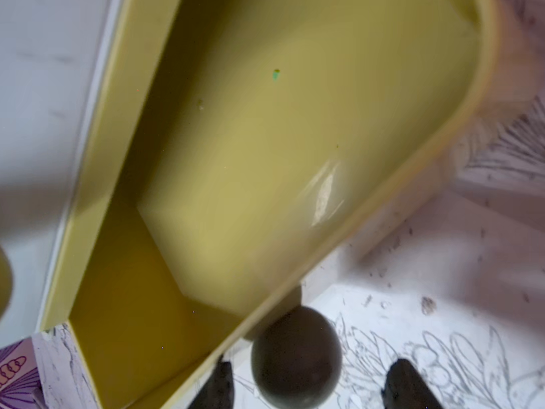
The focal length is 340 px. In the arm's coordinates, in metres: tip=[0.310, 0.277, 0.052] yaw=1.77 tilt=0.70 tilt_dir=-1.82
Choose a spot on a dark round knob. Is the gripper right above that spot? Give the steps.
Dark round knob: at (296, 364)
Spot straight below the gripper: (332, 364)
Gap right in the image ≈ -0.009 m
Gap up in the image ≈ 0.000 m
Image right, in the arm's axes = (cos(yaw), sin(yaw)) = (cos(1.77), sin(1.77)) = (-0.198, 0.980)
Image up, in the arm's axes = (-sin(yaw), cos(yaw)) = (-0.980, -0.198)
Move = gap right × image right + gap up × image up = -0.009 × (-0.198, 0.980) + 0.000 × (-0.980, -0.198) = (0.002, -0.009) m
Goal = tip + move = (0.310, 0.277) + (0.002, -0.009) = (0.312, 0.268) m
Distance to move = √(0.002² + (-0.009)²) = 0.009 m
Lined up (within 0.02 m)? 0.009 < 0.02, so yes
